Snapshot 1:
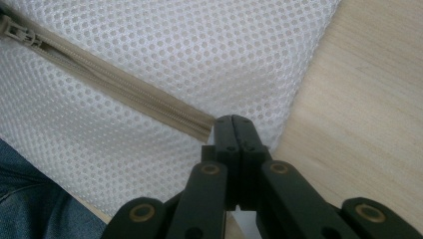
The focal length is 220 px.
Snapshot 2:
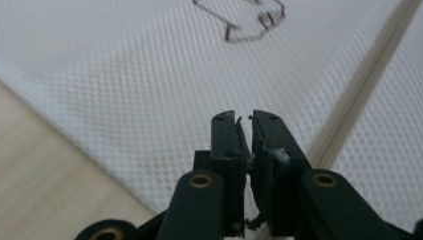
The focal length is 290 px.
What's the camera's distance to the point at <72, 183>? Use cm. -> The point at <72, 183> sits 14.5 cm from the camera.
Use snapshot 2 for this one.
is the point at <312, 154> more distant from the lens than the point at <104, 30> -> nope
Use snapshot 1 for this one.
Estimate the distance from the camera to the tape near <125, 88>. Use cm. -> The camera is separated from the tape near <125, 88> by 11.8 cm.
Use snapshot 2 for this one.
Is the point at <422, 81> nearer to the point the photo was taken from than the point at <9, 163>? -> nope
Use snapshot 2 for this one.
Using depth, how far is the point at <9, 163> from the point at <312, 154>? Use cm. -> The distance separating the point at <9, 163> and the point at <312, 154> is roughly 16.0 cm.
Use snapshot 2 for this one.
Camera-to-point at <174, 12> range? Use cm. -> The estimated depth of the point at <174, 12> from the camera is 22.2 cm.
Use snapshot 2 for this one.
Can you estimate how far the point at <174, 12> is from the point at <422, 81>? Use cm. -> The straight-line distance between the point at <422, 81> and the point at <174, 12> is 19.0 cm.
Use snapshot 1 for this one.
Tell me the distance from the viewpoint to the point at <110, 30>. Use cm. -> The point at <110, 30> lies at roughly 11.9 cm from the camera.
